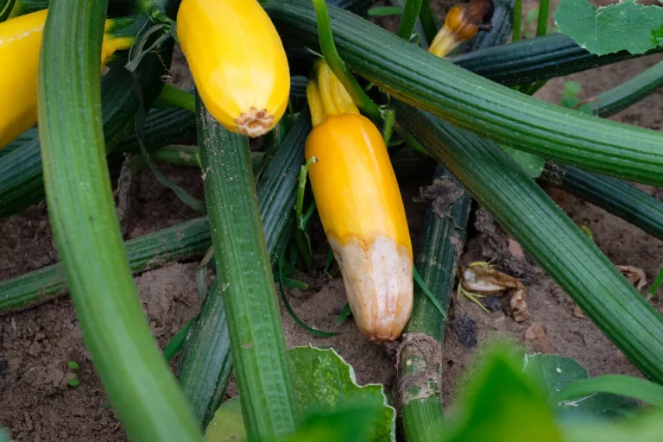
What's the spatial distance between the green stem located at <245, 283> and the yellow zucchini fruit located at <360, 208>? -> 4.0in.
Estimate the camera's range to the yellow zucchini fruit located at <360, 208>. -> 23.8in.
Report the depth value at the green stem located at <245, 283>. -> 21.0in.
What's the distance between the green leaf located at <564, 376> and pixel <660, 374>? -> 2.0in.
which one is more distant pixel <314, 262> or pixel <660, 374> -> Pixel <314, 262>.
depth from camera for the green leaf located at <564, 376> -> 22.1in.
